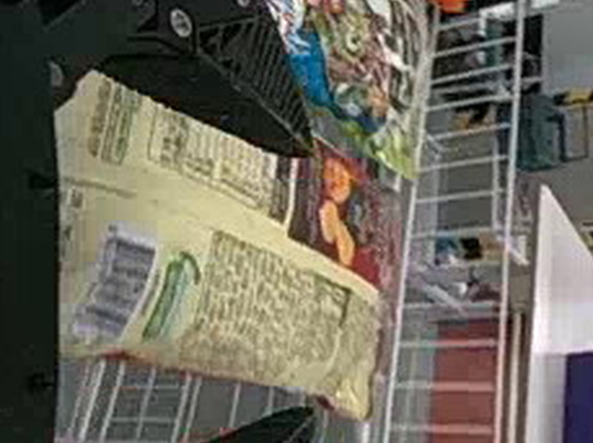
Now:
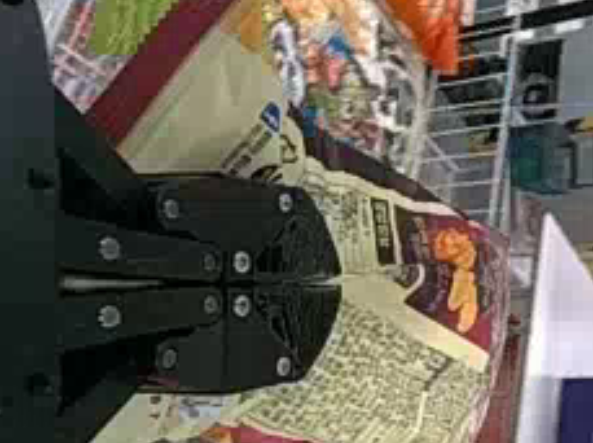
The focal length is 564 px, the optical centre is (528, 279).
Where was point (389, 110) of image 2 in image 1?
[395, 46]
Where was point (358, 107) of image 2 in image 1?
[364, 39]
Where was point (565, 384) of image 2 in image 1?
[570, 360]
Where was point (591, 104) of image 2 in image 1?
[578, 75]
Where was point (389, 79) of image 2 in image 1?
[394, 10]
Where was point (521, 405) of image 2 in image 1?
[528, 384]
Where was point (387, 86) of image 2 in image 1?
[392, 19]
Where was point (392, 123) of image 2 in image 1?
[399, 60]
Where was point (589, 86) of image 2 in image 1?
[573, 58]
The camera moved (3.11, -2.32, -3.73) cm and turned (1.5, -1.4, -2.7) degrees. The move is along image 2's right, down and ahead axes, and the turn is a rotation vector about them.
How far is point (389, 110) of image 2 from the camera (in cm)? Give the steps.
Same point in image 1: (395, 46)
Lens distortion: small
Corrected for the turn = (395, 46) rotated by (-1.5, 1.4, 2.7) degrees = (421, 59)
Disparity in y = 59 - 110 = -51 px
Pixels from centre = 59 - 279 = -220 px
Depth = (focal length * move down - pixels from centre * move ahead) / disparity = (564 * (-2.32) - (-220) * (-3.73)) / (-51) = (-1308.48 - 820.6) / (-51) = -2129.08 / (-51) = 41.7 cm
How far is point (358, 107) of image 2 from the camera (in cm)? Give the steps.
Same point in image 1: (364, 39)
Lens distortion: small
Corrected for the turn = (364, 39) rotated by (-1.5, 1.4, 2.7) degrees = (391, 51)
Disparity in y = 51 - 107 = -56 px
Pixels from centre = 51 - 279 = -228 px
Depth = (focal length * move down - pixels from centre * move ahead) / disparity = (564 * (-2.32) - (-228) * (-3.73)) / (-56) = (-1308.48 - 850.44) / (-56) = -2158.92 / (-56) = 38.6 cm
